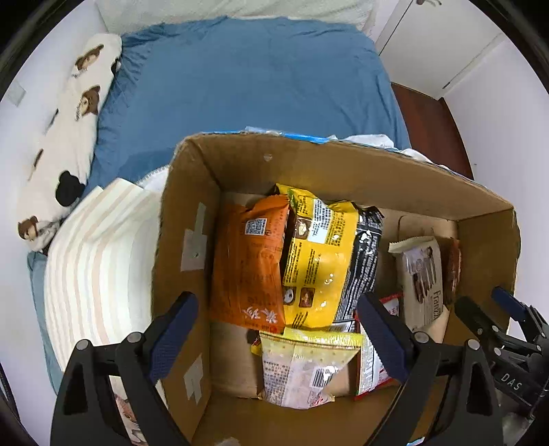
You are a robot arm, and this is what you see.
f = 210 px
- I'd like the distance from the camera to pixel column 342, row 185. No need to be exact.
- Roughly 16 centimeters
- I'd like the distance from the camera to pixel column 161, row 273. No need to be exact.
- Roughly 11 centimeters
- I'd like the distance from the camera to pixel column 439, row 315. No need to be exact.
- Roughly 18 centimeters
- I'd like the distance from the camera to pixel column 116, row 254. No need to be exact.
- Roughly 19 centimeters
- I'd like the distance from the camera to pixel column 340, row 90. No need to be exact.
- Roughly 66 centimeters
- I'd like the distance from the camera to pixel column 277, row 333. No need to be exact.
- Roughly 16 centimeters
